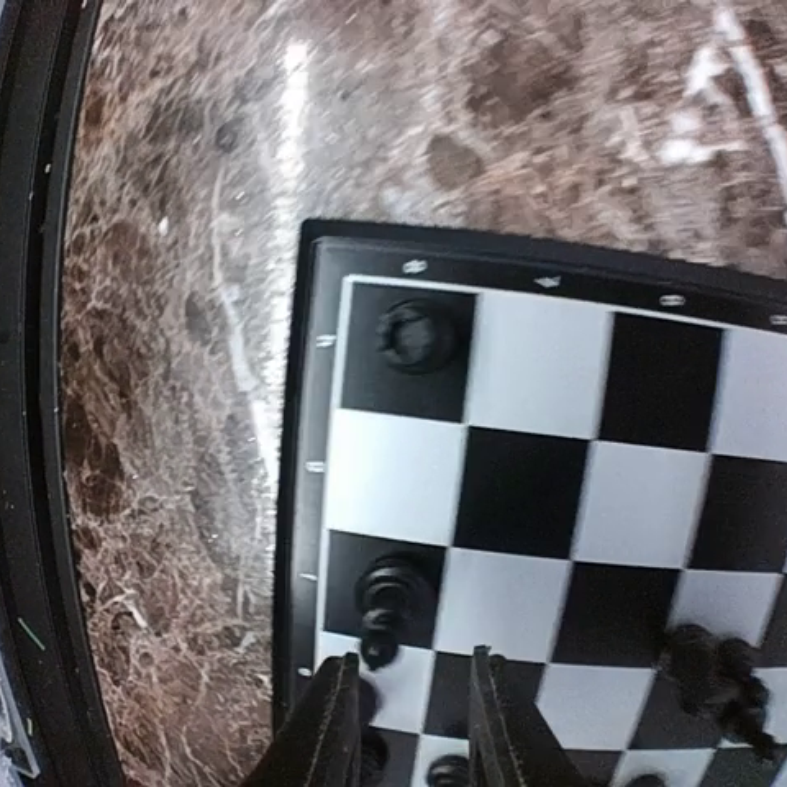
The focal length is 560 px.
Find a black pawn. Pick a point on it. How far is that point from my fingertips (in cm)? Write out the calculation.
Where the fingertips would meet: pixel (414, 679), depth: about 9.4 cm
Black pawn: pixel (415, 328), depth: about 12.6 cm
Ahead = object depth - fingertip depth = 12.6 - 9.4 = 3.2 cm
Right of the fingertips: about 0.0 cm
Down from the fingertips: about -6.7 cm
Distance = sqrt(ahead^2 + right^2 + down^2) = sqrt(3.2^2 + 0.0^2 + (-6.7)^2) = 7.4 cm
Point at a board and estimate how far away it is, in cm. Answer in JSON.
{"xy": [651, 443], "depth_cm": 12.9}
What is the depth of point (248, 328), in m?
0.155
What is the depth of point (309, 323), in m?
0.136
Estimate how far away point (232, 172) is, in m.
0.151
